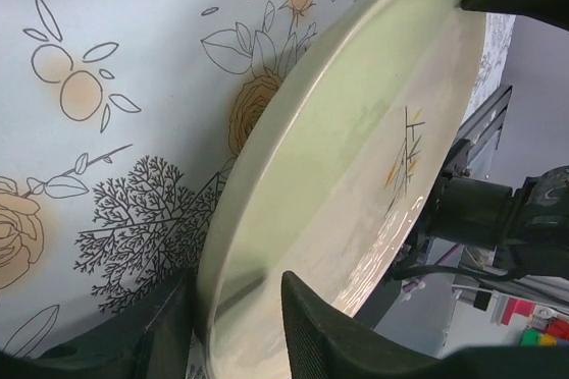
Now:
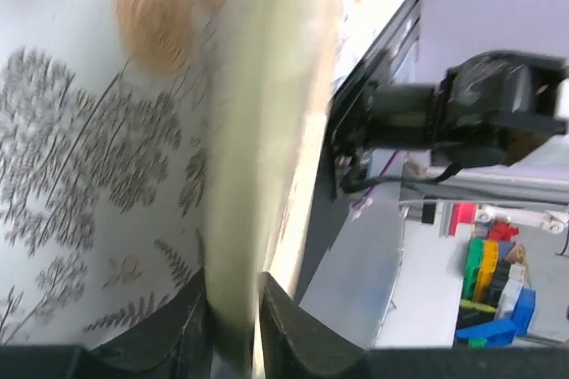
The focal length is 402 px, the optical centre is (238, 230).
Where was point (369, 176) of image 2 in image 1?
[425, 264]
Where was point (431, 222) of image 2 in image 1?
[484, 309]
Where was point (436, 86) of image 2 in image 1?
[513, 191]
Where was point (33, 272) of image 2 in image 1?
hidden
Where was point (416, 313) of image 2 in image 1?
out of view
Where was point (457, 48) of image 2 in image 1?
[541, 144]
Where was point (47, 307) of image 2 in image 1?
hidden
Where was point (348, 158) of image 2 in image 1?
[408, 245]
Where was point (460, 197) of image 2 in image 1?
[519, 293]
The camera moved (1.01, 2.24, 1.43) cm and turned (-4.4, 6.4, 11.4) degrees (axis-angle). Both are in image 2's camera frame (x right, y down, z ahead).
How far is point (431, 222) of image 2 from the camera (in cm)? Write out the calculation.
Match in image 1: (484, 309)
Lens distortion: small
With the camera's turn undone = (484, 309) rotated by (4.4, -6.4, -11.4) degrees = (432, 231)
Shift in y = 231 - 222 = 9 px, too small to triangulate
Depth by eye ≈ 102.5 cm
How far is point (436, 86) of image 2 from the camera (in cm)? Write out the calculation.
Match in image 1: (513, 191)
Lens distortion: small
With the camera's turn undone = (513, 191) rotated by (4.4, -6.4, -11.4) degrees = (440, 116)
Shift in y = 116 - 86 = 30 px
Pixels from centre = 116 - 230 = -114 px
Depth = (focal length * move down - pixels from centre * move ahead) / shift = (402 * 2.24 - (-114) * 1.43) / 30 = (900.48 - (-163.02)) / 30 = 1063.5 / 30 = 35.5 cm
